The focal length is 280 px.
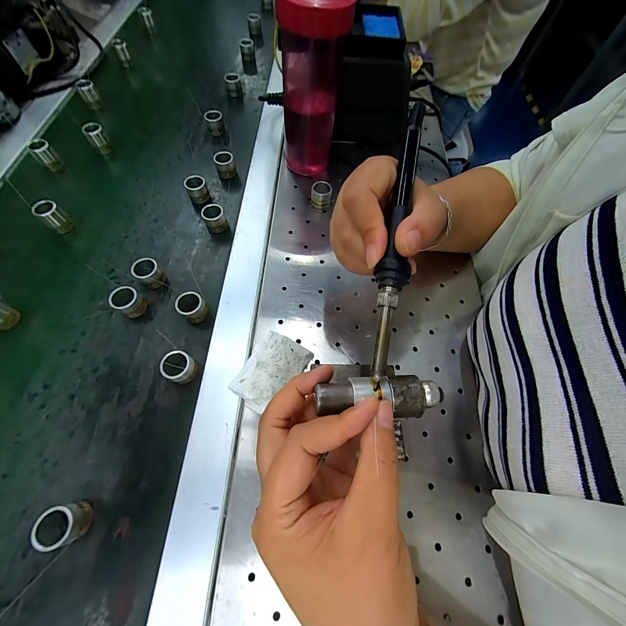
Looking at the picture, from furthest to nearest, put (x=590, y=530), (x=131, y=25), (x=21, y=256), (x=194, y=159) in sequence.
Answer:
(x=131, y=25) → (x=194, y=159) → (x=21, y=256) → (x=590, y=530)

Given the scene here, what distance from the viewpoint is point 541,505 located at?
0.142m

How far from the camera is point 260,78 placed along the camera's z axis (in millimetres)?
519

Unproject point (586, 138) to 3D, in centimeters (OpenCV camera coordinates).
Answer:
(17.5, -11.1, 17.5)

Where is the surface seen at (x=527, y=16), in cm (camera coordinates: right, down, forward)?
(47.7, -65.7, 60.5)

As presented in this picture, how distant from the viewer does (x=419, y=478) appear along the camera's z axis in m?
0.237

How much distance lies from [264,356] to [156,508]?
0.464ft

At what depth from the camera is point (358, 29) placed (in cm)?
33.1

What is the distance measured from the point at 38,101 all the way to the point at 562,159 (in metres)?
0.692

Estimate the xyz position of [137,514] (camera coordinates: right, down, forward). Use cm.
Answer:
(-13.5, 15.6, 22.2)

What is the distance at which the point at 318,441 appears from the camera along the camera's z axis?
14.2cm

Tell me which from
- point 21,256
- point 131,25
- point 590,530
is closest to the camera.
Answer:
point 590,530

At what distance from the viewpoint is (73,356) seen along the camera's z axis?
0.889ft

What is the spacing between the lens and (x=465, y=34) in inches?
24.88

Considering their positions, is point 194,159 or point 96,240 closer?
point 96,240

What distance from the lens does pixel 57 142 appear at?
0.365 m

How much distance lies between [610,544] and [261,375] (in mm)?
222

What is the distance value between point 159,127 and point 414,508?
1.902 feet

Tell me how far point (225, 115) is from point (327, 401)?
0.545 meters

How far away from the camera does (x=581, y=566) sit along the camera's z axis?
12.3 cm

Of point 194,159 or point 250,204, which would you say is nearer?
point 250,204

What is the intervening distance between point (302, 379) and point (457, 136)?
100.9 centimetres

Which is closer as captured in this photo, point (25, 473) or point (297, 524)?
point (297, 524)
